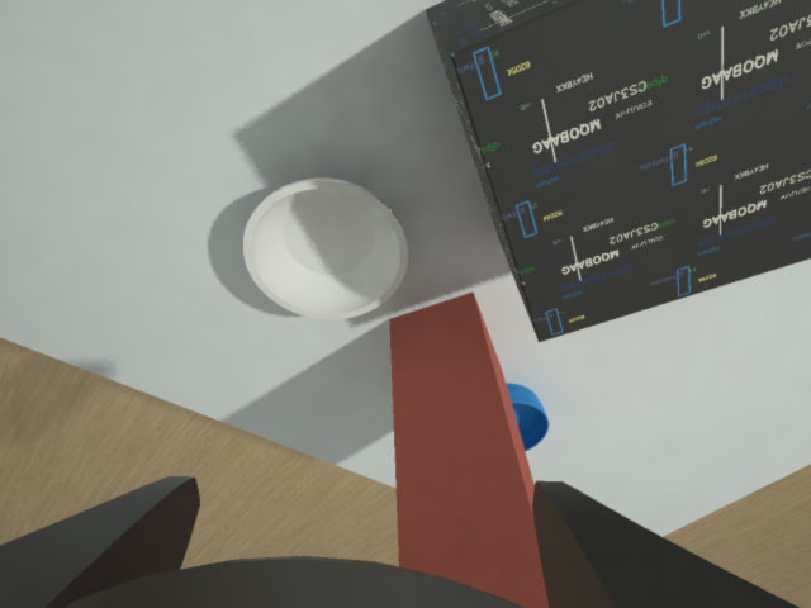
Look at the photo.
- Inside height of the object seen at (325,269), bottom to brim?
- 1.9 cm
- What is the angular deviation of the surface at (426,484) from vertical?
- 0°
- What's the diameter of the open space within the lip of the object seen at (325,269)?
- 7.4 cm
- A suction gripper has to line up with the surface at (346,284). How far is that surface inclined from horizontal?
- 44°
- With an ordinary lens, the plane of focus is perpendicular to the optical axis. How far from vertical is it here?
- 52°
